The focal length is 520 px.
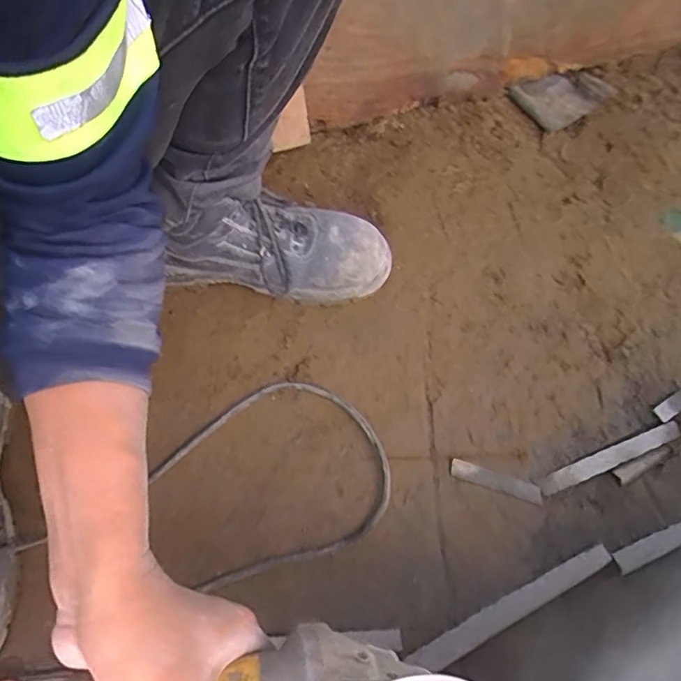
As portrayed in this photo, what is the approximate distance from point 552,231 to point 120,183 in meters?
0.538

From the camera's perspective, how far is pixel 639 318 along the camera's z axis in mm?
617

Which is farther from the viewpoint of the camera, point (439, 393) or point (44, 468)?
point (439, 393)

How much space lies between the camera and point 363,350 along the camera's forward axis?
58.2cm

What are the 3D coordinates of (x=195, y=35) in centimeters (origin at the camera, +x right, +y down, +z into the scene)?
(-7.0, -14.8, 25.2)

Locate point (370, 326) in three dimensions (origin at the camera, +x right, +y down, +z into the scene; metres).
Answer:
(0.034, -0.016, 0.596)

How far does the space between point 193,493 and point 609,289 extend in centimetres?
52.7

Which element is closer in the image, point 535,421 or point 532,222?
point 535,421

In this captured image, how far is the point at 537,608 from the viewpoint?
18.70 inches

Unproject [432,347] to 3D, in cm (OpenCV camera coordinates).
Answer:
(10.5, 0.7, 58.9)

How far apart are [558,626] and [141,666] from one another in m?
0.381

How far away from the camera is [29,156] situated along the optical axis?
23.4cm

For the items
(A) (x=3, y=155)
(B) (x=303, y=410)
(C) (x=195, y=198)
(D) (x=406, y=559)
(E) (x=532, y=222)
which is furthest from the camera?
(E) (x=532, y=222)

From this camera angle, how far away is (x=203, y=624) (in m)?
0.269

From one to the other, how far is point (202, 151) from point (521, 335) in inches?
16.23

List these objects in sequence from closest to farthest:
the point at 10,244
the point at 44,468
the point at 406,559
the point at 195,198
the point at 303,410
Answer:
the point at 44,468 < the point at 10,244 < the point at 195,198 < the point at 406,559 < the point at 303,410

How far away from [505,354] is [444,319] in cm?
8.0

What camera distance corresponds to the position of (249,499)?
49.8 cm

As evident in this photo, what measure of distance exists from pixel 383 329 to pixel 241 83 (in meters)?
0.339

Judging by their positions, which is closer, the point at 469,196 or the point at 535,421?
the point at 535,421

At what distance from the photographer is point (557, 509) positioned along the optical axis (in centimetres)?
52.1

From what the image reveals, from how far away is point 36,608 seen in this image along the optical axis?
0.474m

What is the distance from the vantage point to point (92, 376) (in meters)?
0.285
